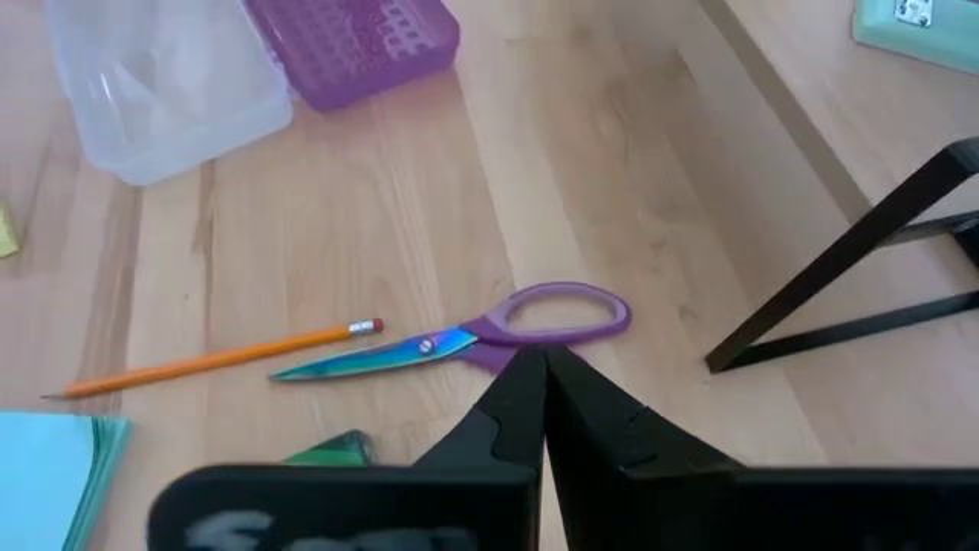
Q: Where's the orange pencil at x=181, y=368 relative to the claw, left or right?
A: Left
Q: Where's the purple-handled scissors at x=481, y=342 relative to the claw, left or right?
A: Left
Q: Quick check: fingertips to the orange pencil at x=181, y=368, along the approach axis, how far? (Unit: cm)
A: 14.6 centimetres
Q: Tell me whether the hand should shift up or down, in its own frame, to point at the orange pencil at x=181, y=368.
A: Down
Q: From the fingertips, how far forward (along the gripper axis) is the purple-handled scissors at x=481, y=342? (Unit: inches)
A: 6.2 inches
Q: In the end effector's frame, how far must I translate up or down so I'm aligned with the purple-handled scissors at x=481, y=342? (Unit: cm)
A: Down: 7.9 centimetres
